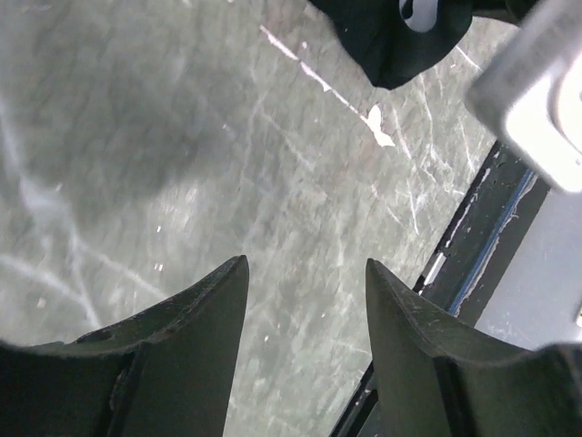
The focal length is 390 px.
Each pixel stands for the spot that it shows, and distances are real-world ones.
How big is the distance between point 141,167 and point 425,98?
0.18 meters

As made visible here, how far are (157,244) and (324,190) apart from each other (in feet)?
0.33

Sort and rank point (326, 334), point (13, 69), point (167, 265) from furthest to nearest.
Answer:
point (326, 334) > point (167, 265) > point (13, 69)

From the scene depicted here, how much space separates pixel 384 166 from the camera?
257 mm

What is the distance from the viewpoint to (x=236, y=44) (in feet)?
0.60

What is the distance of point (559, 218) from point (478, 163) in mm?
193

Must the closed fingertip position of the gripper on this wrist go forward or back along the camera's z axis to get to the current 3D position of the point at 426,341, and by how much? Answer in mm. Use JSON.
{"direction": "back", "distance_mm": 78}

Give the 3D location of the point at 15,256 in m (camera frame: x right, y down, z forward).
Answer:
(-0.111, 0.015, 0.167)

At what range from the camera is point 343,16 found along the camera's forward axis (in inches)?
7.89

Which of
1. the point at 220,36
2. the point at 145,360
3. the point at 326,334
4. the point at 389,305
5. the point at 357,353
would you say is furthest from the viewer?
the point at 357,353

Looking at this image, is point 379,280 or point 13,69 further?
point 13,69

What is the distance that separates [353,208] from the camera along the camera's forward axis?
0.838ft

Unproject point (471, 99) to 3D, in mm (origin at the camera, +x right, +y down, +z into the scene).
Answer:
(49, -32, 102)

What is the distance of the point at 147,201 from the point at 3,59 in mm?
72

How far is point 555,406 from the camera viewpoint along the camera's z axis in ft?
0.11

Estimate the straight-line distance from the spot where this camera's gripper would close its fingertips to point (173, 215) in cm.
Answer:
8.0

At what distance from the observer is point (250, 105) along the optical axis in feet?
0.65

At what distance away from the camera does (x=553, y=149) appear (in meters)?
0.09

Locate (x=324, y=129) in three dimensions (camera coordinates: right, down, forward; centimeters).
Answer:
(1.9, -5.1, 22.4)

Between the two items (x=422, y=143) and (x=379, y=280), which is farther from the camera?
(x=422, y=143)

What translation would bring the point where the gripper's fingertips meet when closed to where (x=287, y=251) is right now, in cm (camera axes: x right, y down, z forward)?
(-0.8, 0.2, 9.0)

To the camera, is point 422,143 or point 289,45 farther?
point 422,143

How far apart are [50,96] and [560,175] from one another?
175 mm

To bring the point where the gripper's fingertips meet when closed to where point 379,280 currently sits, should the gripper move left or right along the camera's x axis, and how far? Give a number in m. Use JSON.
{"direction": "right", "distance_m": 0.021}

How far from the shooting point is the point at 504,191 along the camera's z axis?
1.130ft

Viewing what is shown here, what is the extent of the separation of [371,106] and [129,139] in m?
0.14

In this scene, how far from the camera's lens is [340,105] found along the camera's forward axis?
224 mm
